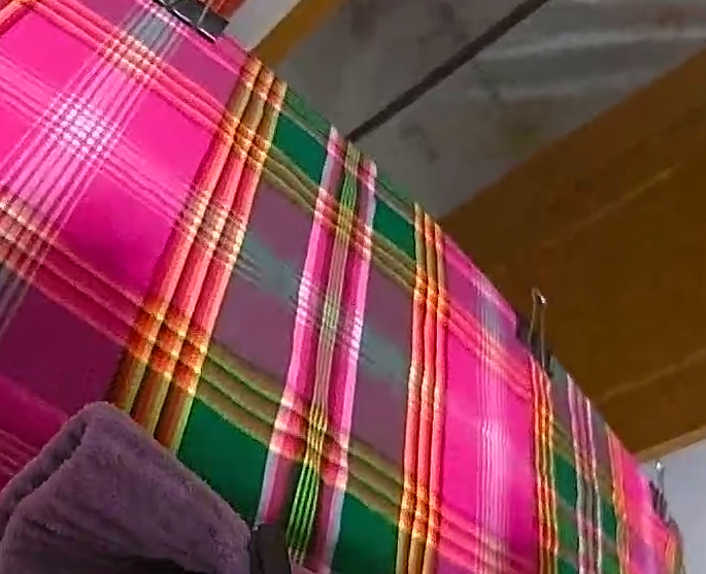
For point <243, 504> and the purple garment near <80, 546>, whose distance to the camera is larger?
The more distant is point <243, 504>.
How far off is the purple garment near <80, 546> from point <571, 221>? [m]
About 1.578 m.
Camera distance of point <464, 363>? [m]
Maybe 0.372 m.
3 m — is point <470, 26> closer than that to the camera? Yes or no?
yes
